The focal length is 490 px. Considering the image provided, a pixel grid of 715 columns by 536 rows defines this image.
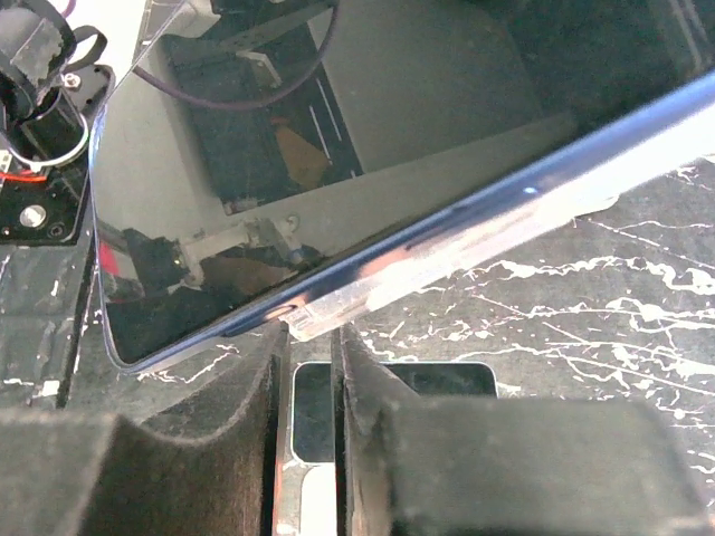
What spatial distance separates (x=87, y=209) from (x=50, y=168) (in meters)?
0.05

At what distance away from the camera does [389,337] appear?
0.37 meters

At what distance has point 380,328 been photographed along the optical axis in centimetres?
37.3

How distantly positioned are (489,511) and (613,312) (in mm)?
417

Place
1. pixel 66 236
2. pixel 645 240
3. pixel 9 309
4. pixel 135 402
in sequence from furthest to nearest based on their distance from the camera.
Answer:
pixel 645 240, pixel 66 236, pixel 9 309, pixel 135 402

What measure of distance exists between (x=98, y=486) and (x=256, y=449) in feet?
0.15

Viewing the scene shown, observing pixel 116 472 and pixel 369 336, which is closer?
pixel 116 472

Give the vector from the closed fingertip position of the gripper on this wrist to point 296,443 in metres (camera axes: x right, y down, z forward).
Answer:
(-0.028, 0.102, 0.181)

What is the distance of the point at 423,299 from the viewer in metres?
0.39

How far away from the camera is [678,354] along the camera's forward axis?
1.265 ft

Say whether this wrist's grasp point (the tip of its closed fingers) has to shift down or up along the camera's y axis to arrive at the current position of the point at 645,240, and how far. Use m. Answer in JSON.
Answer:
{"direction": "up", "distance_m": 0.043}

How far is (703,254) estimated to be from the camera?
42.9cm

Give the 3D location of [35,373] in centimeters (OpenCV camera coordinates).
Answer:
(-23.4, 7.6, 33.7)

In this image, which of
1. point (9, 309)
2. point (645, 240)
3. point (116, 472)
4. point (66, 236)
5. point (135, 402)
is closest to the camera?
point (116, 472)

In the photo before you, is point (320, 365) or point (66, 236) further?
point (66, 236)

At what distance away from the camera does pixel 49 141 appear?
15.01 inches

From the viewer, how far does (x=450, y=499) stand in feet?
0.10

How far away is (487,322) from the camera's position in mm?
384

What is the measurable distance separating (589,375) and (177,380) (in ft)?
1.01

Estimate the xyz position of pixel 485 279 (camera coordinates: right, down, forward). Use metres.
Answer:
(0.104, 0.010, 0.400)

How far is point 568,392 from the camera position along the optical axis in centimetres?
36.4

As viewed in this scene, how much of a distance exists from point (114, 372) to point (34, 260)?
0.12 metres

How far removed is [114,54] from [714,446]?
623 millimetres

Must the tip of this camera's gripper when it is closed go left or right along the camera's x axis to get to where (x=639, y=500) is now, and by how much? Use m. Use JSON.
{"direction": "right", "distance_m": 0.032}

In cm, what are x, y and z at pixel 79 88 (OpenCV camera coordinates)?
(-26.1, -16.8, 44.1)

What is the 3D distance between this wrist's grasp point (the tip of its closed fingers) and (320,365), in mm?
213

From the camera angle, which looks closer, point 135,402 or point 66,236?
point 135,402
